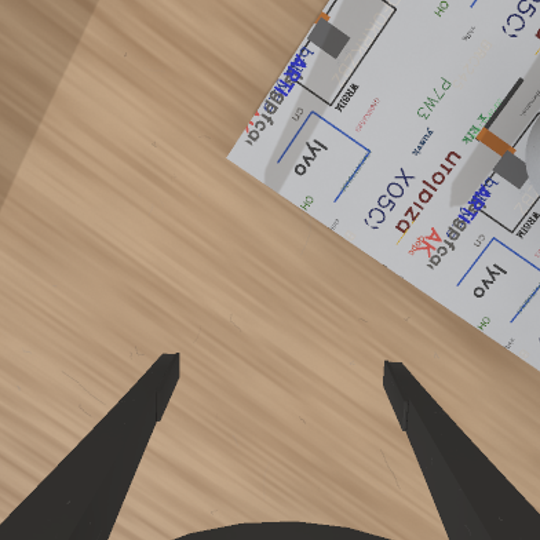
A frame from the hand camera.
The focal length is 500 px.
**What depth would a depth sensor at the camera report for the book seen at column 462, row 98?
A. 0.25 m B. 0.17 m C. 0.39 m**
B

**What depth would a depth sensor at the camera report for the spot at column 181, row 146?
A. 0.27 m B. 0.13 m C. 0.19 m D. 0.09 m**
C

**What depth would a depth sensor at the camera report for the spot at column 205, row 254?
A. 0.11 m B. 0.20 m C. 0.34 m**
B

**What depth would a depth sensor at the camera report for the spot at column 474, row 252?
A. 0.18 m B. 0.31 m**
A

